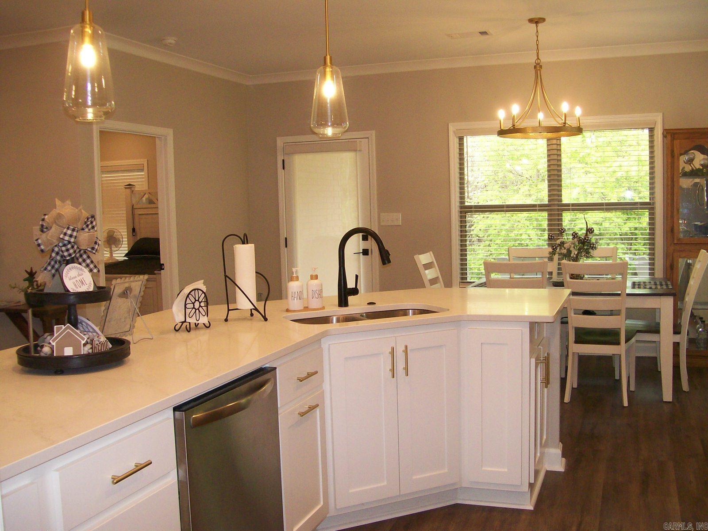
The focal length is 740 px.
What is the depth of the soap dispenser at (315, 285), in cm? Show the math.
Edges: (314, 267), (315, 309)
Physical size ≈ 20.3 cm
Size in the image = √((315 − 314)² + (309 − 267)²) = 42 px
Distance from the camera = focal length × physical size / size in the image = 740 × 20.3 / 42 = 357.7 cm
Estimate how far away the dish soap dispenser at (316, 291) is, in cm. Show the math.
Edges: (313, 267), (315, 309)
Physical size ≈ 20.4 cm
Size in the image = √((315 − 313)² + (309 − 267)²) = 42 px
Distance from the camera = focal length × physical size / size in the image = 740 × 20.4 / 42 = 359.4 cm
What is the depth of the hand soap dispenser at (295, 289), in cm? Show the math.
Edges: (294, 267), (295, 310)
Physical size ≈ 20.3 cm
Size in the image = √((295 − 294)² + (310 − 267)²) = 43 px
Distance from the camera = focal length × physical size / size in the image = 740 × 20.3 / 43 = 349.3 cm
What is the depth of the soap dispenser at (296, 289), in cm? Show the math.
Edges: (295, 268), (295, 310)
Physical size ≈ 20.1 cm
Size in the image = 310 − 268 = 42 px
Distance from the camera = focal length × physical size / size in the image = 740 × 20.1 / 42 = 354.1 cm
